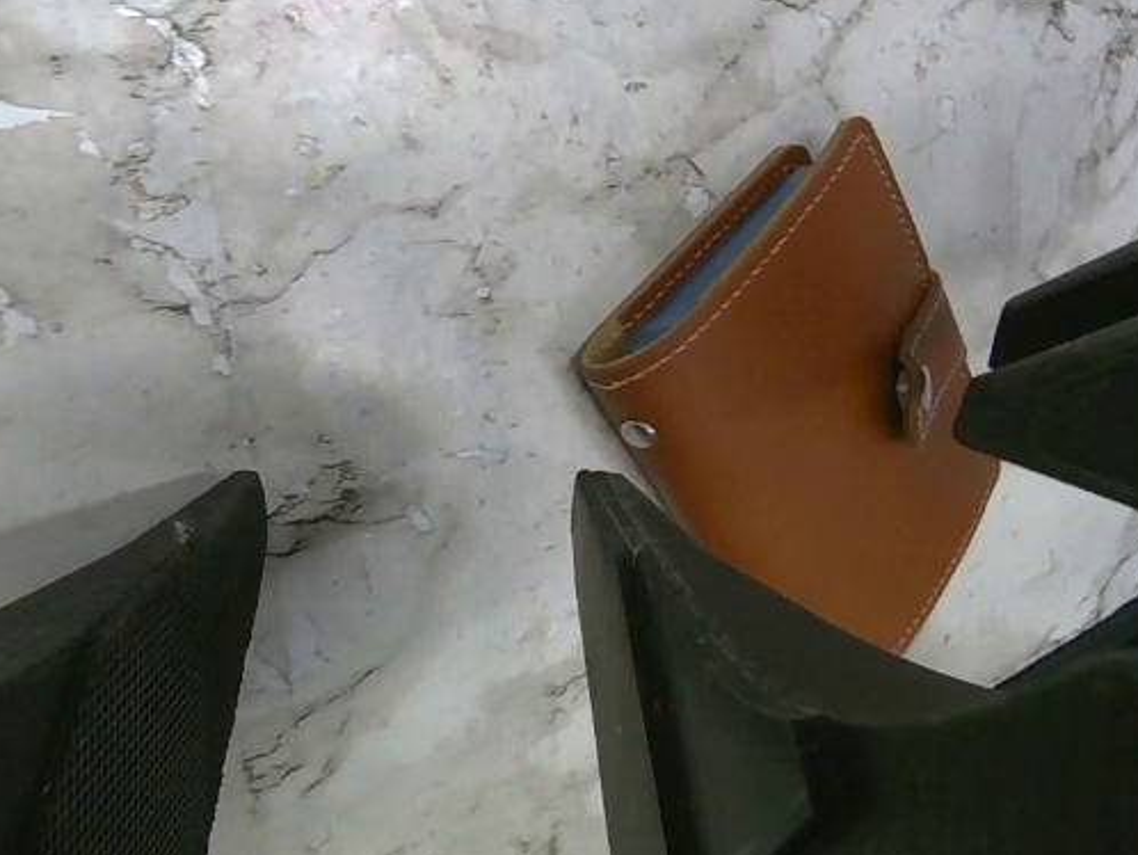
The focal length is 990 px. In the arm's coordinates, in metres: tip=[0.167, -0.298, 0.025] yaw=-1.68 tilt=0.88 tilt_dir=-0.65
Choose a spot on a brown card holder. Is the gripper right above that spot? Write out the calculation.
Brown card holder: pixel (775, 362)
Where the gripper would land: (363, 466)
Error right in the image ≈ 0.074 m
Error up in the image ≈ 0.015 m
Image right, in the arm's axes = (cos(yaw), sin(yaw)) = (cos(-1.68), sin(-1.68)) = (-0.109, -0.994)
Image up, in the arm's axes = (-sin(yaw), cos(yaw)) = (0.994, -0.109)
Move = error right × image right + error up × image up = 0.074 × (-0.109, -0.994) + 0.015 × (0.994, -0.109) = (0.007, -0.075) m
Target = tip + move = (0.167, -0.298) + (0.007, -0.075) = (0.174, -0.373) m
Length of the move = √(0.007² + (-0.075)²) = 0.075 m
Lined up (within 0.02 m)? 0.075 ≥ 0.02, so no
